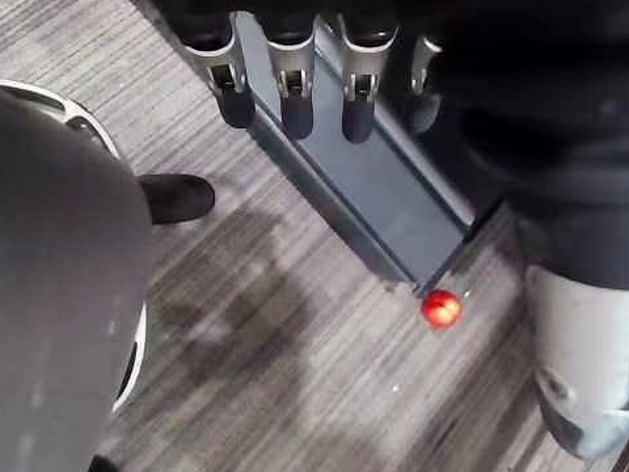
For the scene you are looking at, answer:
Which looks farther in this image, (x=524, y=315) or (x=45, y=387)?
(x=524, y=315)

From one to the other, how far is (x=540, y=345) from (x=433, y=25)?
0.266ft

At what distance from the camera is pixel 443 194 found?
513 millimetres

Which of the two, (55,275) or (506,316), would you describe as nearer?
(55,275)

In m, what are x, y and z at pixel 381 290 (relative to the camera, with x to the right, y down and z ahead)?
(0.111, 0.087, 0.642)

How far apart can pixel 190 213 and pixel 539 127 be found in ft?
1.728

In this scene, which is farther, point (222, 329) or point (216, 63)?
point (222, 329)

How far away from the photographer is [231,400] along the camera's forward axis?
22.78 inches

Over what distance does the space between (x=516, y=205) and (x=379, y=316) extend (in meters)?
0.586

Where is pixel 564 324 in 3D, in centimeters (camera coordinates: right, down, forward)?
(5.6, 2.0, 8.6)

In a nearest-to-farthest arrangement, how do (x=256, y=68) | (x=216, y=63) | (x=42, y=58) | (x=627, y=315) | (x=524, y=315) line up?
(x=627, y=315), (x=216, y=63), (x=256, y=68), (x=42, y=58), (x=524, y=315)

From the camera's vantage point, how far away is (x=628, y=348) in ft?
0.267

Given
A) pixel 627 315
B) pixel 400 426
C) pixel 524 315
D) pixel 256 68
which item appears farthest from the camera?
pixel 524 315

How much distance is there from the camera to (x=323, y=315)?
61.5 centimetres

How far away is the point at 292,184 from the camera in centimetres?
60.6

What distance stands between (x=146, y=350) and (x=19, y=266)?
46.0 centimetres

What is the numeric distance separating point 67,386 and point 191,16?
0.136m

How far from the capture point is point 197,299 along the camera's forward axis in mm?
571

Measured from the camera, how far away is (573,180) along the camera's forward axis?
58mm

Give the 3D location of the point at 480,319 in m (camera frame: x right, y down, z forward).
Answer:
(0.293, 0.146, 0.688)

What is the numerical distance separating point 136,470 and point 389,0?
0.641 m

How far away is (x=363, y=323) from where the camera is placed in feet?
2.073

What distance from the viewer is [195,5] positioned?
3.40 inches
